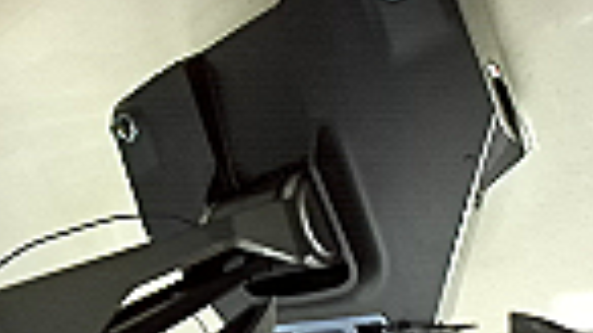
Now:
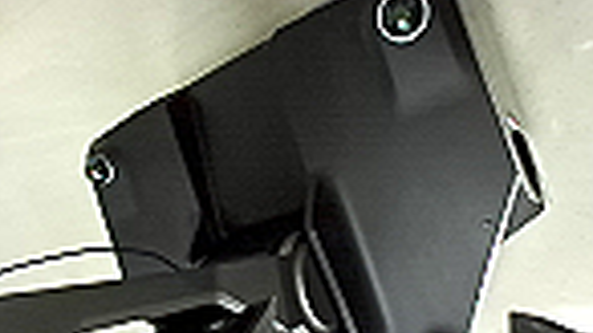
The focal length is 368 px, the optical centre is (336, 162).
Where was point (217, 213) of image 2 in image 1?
[229, 163]
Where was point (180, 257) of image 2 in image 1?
[198, 201]
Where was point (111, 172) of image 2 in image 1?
[133, 131]
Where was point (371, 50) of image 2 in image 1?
[367, 6]
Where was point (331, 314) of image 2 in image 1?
[331, 243]
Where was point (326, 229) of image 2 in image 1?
[327, 168]
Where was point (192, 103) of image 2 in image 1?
[208, 66]
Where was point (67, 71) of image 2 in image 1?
[89, 48]
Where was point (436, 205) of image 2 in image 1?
[424, 143]
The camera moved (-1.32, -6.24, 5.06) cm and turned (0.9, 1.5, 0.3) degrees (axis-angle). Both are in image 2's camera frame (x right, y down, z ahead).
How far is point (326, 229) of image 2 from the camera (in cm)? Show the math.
Match in image 1: (327, 168)
Lens distortion: small
Without the rotation = (327, 168) rotated by (-0.9, -1.5, -0.3) degrees = (317, 174)
Disparity in y = 174 - 229 = -55 px
Pixels from centre = 174 - 162 = 12 px
Depth = (focal length × move down - pixels from centre × move ahead) / disparity = (368 × (-6.24) - 12 × 5.06) / (-55) = (-2296.32 - 60.72) / (-55) = -2357.04 / (-55) = 42.9 cm
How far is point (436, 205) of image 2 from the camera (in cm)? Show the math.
Match in image 1: (424, 143)
Lens distortion: small
Without the rotation = (424, 143) rotated by (-0.9, -1.5, -0.3) degrees = (414, 148)
Disparity in y = 148 - 205 = -57 px
Pixels from centre = 148 - 162 = -14 px
Depth = (focal length × move down - pixels from centre × move ahead) / disparity = (368 × (-6.24) - (-14) × 5.06) / (-57) = (-2296.32 - (-70.84)) / (-57) = -2225.48 / (-57) = 39.0 cm
